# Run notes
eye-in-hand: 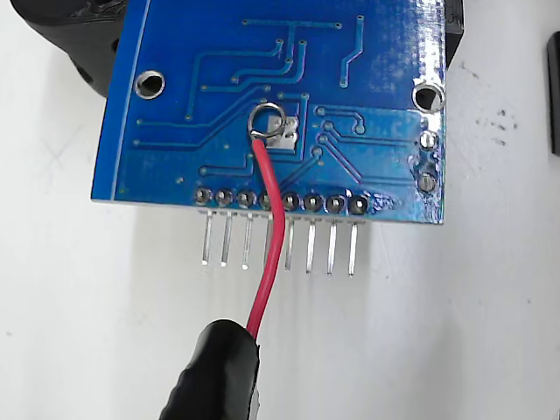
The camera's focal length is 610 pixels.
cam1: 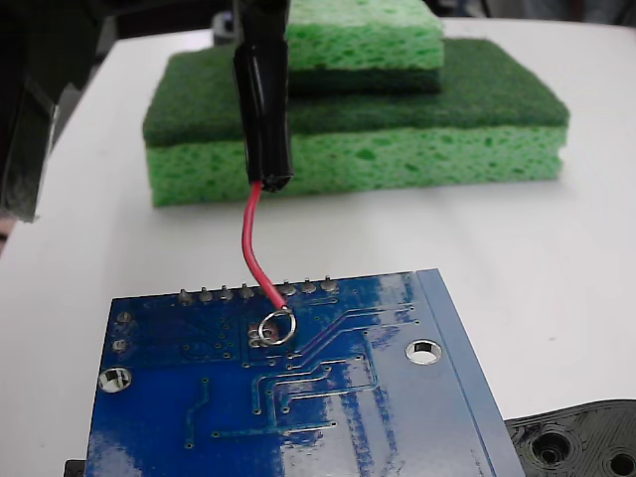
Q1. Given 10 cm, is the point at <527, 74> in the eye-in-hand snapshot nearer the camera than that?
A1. no

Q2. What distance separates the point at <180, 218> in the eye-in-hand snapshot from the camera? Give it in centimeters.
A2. The estimated depth of the point at <180, 218> in the eye-in-hand snapshot from the camera is 22.5 cm.

